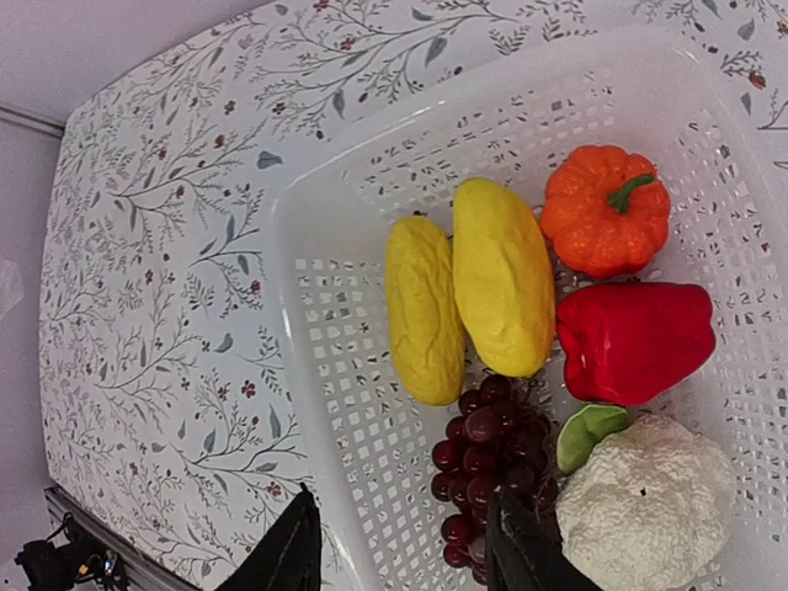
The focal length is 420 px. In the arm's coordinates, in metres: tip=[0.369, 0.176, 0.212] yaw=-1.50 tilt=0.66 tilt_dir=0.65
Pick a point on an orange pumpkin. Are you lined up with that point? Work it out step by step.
Orange pumpkin: at (603, 216)
Spot straight below the gripper: (504, 403)
Error right in the image ≈ 0.063 m
Error up in the image ≈ 0.102 m
Image right, in the arm's axes = (cos(yaw), sin(yaw)) = (cos(-1.50), sin(-1.50)) = (0.071, -0.997)
Image up, in the arm's axes = (-sin(yaw), cos(yaw)) = (0.997, 0.071)
Move = error right * image right + error up * image up = 0.063 * (0.071, -0.997) + 0.102 * (0.997, 0.071) = (0.106, -0.056) m
Target = tip + move = (0.369, 0.176) + (0.106, -0.056) = (0.475, 0.120) m
Distance to move = sqrt(0.106^2 + (-0.056)^2) = 0.120 m
Lined up (within 0.02 m)? 0.120 >= 0.02, so no
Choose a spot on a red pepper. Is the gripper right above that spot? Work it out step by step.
Red pepper: at (634, 339)
Spot straight below the gripper: (504, 403)
Error right in the image ≈ 0.073 m
Error up in the image ≈ 0.036 m
Image right, in the arm's axes = (cos(yaw), sin(yaw)) = (cos(-1.50), sin(-1.50)) = (0.071, -0.997)
Image up, in the arm's axes = (-sin(yaw), cos(yaw)) = (0.997, 0.071)
Move = error right * image right + error up * image up = 0.073 * (0.071, -0.997) + 0.036 * (0.997, 0.071) = (0.041, -0.070) m
Target = tip + move = (0.369, 0.176) + (0.041, -0.070) = (0.410, 0.106) m
Distance to move = sqrt(0.041^2 + (-0.070)^2) = 0.081 m
Lined up (within 0.02 m)? 0.081 >= 0.02, so no
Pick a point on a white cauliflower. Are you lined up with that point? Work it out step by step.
White cauliflower: at (647, 510)
Spot straight below the gripper: (504, 403)
Error right in the image ≈ 0.083 m
Error up in the image ≈ -0.052 m
Image right, in the arm's axes = (cos(yaw), sin(yaw)) = (cos(-1.50), sin(-1.50)) = (0.071, -0.997)
Image up, in the arm's axes = (-sin(yaw), cos(yaw)) = (0.997, 0.071)
Move = error right * image right + error up * image up = 0.083 * (0.071, -0.997) + (-0.052) * (0.997, 0.071) = (-0.046, -0.086) m
Target = tip + move = (0.369, 0.176) + (-0.046, -0.086) = (0.323, 0.090) m
Distance to move = sqrt((-0.046)^2 + (-0.086)^2) = 0.098 m
Lined up (within 0.02 m)? 0.098 >= 0.02, so no
